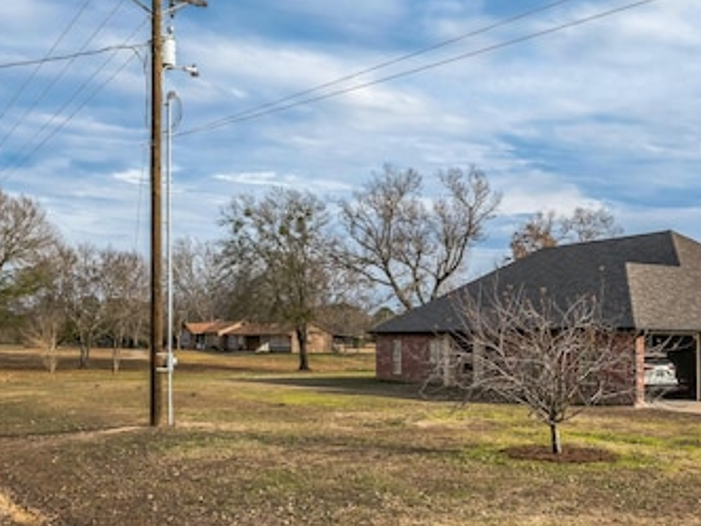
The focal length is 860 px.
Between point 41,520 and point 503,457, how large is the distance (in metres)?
6.90

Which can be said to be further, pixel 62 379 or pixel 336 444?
pixel 62 379

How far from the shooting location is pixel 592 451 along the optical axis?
1357 centimetres

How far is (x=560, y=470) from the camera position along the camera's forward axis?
38.7 feet

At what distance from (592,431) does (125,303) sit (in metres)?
41.8

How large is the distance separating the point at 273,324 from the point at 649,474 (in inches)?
1580

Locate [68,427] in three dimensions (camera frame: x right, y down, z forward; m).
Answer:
(-6.00, 3.53, 18.29)

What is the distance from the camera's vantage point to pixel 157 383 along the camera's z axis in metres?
17.5

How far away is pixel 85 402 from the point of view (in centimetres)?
2579

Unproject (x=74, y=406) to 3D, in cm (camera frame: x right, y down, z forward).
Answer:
(-772, 405, 2411)

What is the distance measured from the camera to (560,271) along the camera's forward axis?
104ft

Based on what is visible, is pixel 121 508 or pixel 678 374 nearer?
pixel 121 508

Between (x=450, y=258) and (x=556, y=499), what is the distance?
4498 cm

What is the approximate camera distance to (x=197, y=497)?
1002cm

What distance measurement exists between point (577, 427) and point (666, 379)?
10.8 m

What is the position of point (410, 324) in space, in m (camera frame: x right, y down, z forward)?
(2.48, 2.53, 34.98)

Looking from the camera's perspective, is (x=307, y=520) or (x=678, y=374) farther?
(x=678, y=374)

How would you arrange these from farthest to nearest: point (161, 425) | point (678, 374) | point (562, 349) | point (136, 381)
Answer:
1. point (136, 381)
2. point (678, 374)
3. point (161, 425)
4. point (562, 349)

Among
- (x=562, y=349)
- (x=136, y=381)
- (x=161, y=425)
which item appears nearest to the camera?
(x=562, y=349)

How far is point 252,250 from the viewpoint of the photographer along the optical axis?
2025 inches

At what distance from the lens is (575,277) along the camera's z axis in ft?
99.3

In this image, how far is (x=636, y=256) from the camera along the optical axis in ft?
101

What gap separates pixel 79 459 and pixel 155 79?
26.3ft
